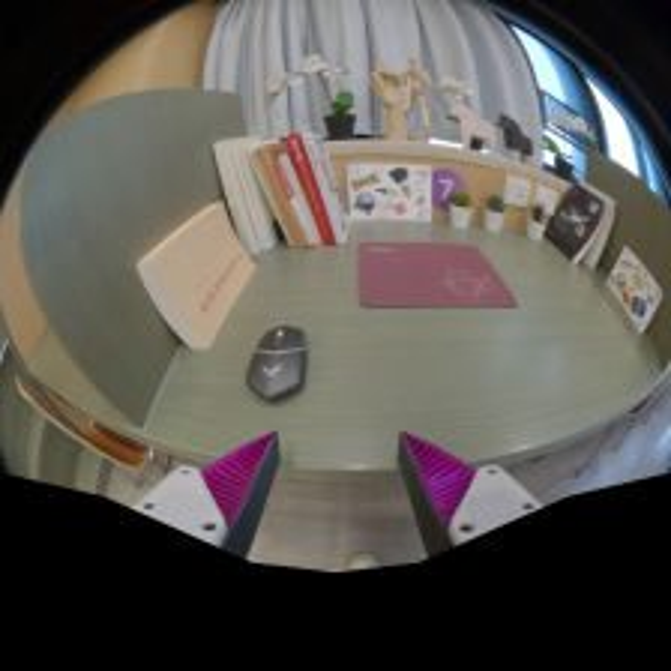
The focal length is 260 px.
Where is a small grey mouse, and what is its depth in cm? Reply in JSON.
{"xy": [280, 366], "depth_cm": 27.3}
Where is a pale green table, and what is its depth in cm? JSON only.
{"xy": [510, 375], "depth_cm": 26.1}
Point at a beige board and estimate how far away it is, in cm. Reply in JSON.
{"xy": [199, 277], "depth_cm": 33.6}
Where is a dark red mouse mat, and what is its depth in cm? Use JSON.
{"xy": [420, 277], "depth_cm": 41.6}
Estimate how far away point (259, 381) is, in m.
0.265
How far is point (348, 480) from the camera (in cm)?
22.6
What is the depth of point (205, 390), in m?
0.287
